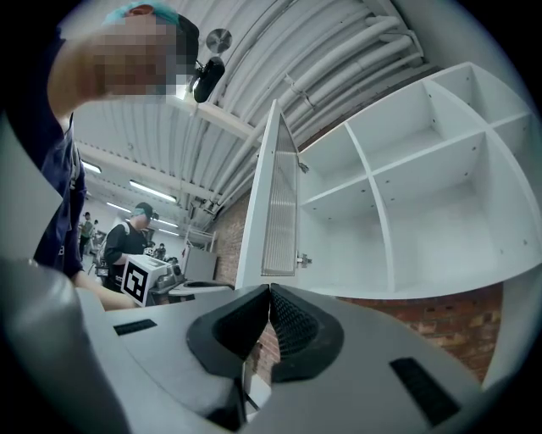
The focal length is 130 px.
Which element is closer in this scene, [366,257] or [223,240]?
[366,257]

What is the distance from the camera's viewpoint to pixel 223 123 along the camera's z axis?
3.883 feet

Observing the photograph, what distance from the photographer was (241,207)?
207.2 centimetres

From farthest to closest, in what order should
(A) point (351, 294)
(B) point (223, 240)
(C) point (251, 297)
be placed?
(B) point (223, 240), (A) point (351, 294), (C) point (251, 297)

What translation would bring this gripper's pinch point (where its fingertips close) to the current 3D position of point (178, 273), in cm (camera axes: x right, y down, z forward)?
(-17.9, 5.5, 10.1)

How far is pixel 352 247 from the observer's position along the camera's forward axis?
481mm

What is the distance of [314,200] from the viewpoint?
17.31 inches

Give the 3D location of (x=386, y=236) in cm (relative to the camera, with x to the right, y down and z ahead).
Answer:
(24.8, 3.8, 22.4)

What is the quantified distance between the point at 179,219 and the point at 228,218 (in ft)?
10.295

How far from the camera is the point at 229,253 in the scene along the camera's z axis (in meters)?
1.873

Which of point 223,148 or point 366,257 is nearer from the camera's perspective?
point 366,257

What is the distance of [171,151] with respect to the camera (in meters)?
1.753

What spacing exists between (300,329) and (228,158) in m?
2.275

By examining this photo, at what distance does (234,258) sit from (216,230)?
163.6 cm

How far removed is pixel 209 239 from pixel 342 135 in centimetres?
326.0

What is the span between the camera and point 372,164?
0.504 meters

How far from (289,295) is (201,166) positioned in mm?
2685

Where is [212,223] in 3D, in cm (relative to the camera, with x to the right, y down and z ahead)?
(-187.9, 15.1, 374.7)

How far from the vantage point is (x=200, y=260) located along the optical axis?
200.1cm

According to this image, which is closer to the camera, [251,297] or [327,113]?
[251,297]

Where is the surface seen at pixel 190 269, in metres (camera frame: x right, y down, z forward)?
(-1.382, 0.847, 1.844)

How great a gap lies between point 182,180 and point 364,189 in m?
3.338

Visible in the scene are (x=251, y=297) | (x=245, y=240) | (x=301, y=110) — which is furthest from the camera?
(x=301, y=110)

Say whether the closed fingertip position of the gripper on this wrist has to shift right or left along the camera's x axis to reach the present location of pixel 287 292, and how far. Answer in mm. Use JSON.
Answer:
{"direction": "right", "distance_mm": 19}

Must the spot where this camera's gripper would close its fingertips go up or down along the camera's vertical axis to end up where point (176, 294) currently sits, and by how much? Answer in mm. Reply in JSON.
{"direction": "down", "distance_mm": 67}

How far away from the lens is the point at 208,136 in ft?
5.089

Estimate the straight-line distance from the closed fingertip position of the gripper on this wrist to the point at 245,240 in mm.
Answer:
77
